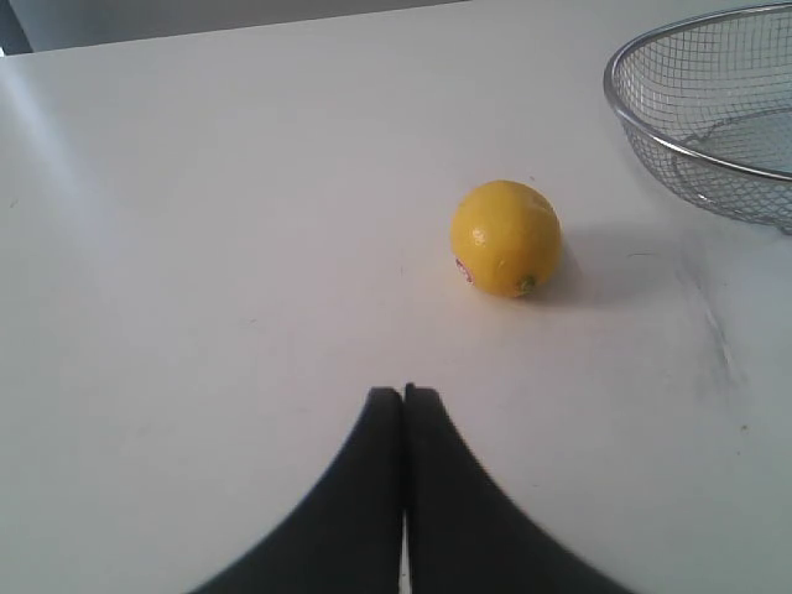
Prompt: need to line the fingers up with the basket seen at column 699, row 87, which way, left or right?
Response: Right

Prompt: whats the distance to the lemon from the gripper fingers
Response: 7.3 inches

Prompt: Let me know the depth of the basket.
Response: 17.3 inches

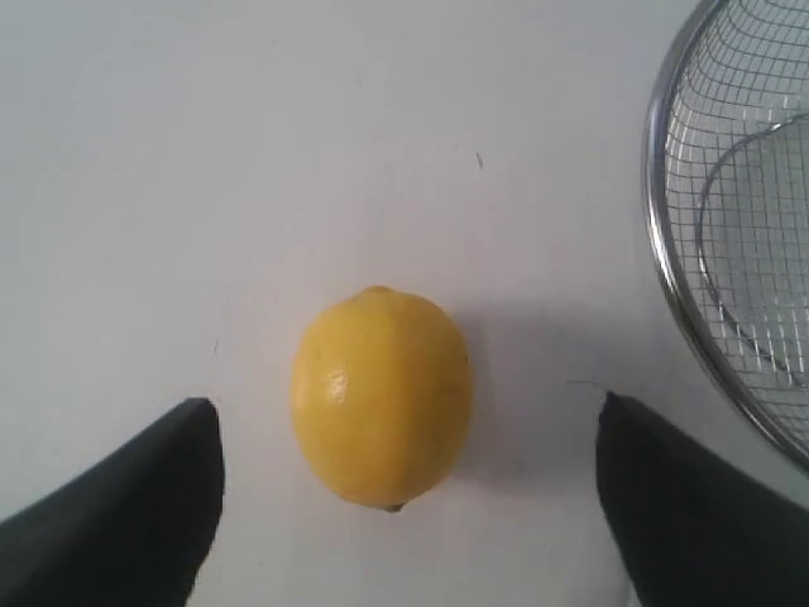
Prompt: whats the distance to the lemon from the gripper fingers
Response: 2.3 inches

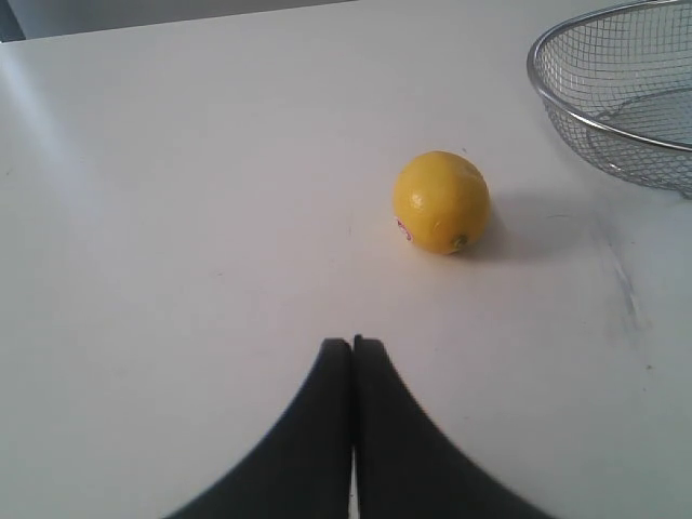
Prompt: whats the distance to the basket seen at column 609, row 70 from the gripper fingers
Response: 16.5 inches

